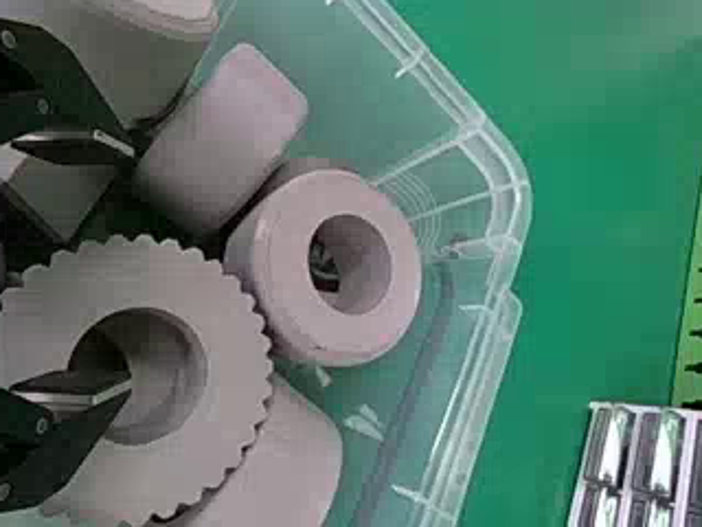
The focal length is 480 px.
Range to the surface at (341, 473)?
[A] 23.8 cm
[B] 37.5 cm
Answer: [A] 23.8 cm
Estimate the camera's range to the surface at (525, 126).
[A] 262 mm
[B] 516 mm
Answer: [B] 516 mm
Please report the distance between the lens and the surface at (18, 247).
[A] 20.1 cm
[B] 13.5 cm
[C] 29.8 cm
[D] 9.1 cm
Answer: [A] 20.1 cm
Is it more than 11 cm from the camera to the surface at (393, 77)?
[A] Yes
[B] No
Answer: [A] Yes
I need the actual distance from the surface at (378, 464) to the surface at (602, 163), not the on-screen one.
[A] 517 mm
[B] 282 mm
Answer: [A] 517 mm
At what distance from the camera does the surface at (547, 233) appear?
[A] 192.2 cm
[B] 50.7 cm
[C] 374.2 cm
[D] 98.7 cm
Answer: [B] 50.7 cm
